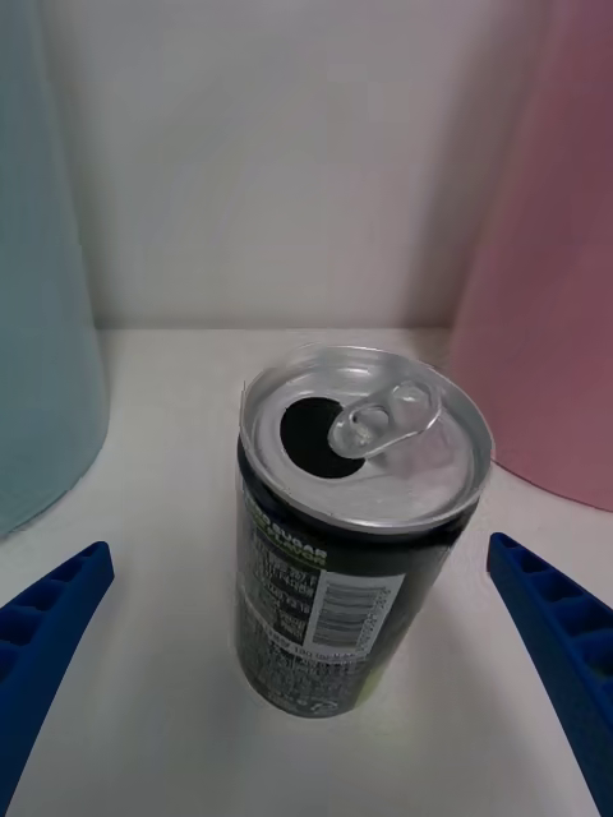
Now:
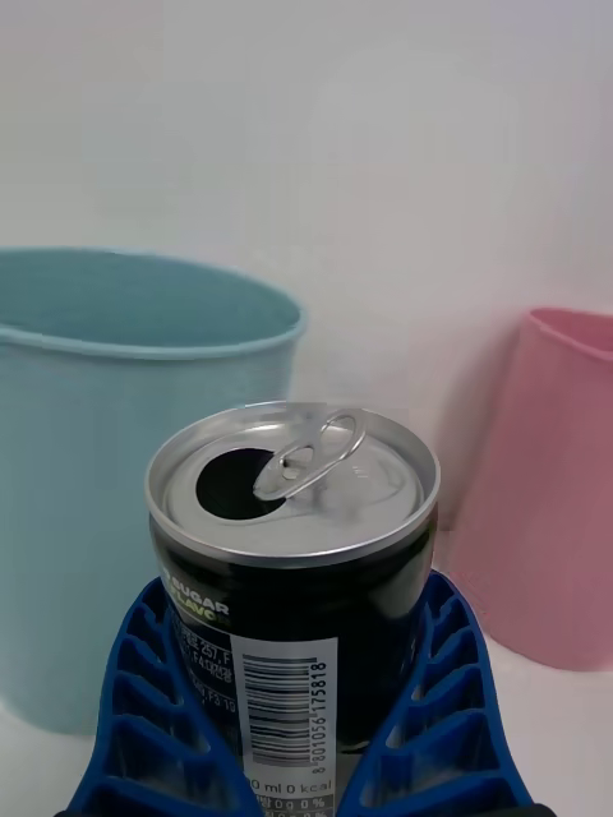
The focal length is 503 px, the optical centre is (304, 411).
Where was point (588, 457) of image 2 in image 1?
out of view
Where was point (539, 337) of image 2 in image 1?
out of view
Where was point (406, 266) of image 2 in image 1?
out of view
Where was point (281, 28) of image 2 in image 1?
out of view
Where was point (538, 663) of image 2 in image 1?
[571, 498]
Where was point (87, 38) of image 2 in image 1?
out of view
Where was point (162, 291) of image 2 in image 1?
out of view
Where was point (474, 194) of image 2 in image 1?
out of view
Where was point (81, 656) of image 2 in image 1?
out of view
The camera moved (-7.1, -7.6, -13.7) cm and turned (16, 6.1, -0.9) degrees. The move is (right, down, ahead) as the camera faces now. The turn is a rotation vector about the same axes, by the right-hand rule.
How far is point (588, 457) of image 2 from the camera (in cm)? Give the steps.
Same point in image 1: out of view, so can't triangulate
Depth by eye ≈ 29.3 cm
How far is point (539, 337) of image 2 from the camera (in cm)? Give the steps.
Same point in image 1: out of view, so can't triangulate
Depth by eye ≈ 31.6 cm
